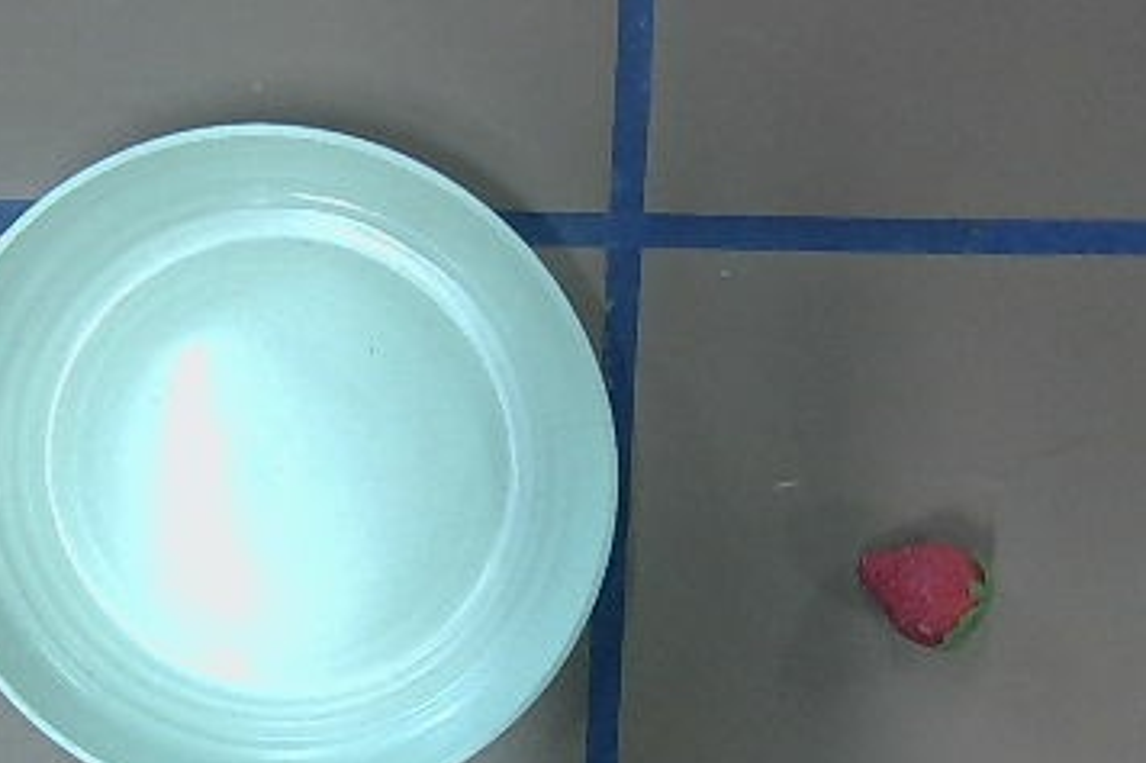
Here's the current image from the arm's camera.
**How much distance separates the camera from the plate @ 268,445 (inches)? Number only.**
17.2

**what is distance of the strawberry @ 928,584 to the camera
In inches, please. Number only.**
16.7

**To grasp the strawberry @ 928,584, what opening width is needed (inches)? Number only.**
1.3

